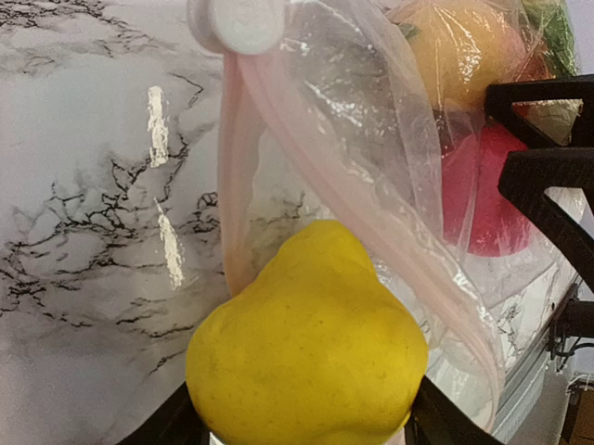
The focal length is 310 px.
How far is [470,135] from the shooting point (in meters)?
0.145

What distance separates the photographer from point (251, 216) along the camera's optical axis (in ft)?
0.416

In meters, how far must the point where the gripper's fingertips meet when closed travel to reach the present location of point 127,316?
0.068

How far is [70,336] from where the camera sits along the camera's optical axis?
0.087 metres

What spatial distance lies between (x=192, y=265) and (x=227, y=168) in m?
0.041

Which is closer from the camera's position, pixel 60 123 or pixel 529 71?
pixel 60 123

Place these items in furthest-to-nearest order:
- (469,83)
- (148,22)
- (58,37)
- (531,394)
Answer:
1. (531,394)
2. (469,83)
3. (148,22)
4. (58,37)

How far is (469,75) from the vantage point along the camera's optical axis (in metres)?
0.131

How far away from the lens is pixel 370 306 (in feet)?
0.260

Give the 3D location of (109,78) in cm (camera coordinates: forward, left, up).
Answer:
(9.7, 7.6, 5.9)

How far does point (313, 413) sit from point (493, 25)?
0.191 metres

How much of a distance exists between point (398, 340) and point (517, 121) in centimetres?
13.6

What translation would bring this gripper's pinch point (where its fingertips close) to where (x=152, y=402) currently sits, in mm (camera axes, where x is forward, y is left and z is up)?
(7, 59, -15)

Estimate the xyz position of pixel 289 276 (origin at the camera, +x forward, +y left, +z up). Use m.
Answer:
(0.088, 0.004, -0.013)

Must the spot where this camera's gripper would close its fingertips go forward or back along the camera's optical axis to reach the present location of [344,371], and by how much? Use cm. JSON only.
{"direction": "back", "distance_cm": 2.5}

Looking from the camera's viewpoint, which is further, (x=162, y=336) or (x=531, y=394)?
(x=531, y=394)

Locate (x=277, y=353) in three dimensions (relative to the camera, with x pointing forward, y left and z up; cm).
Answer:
(7.1, 0.6, -3.0)

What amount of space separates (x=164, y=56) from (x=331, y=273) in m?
0.110

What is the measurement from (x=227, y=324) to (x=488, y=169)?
0.457 feet

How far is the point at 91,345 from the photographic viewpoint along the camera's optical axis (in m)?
0.091

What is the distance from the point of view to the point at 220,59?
12.2 cm

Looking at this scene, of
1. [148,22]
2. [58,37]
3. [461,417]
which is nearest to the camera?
[461,417]

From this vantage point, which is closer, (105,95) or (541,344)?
(105,95)

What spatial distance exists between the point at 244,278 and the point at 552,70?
219 millimetres

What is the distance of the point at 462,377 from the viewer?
205 millimetres

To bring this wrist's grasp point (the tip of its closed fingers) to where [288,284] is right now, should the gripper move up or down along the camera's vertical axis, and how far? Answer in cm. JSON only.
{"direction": "up", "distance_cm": 3.8}

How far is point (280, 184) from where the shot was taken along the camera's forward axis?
134mm
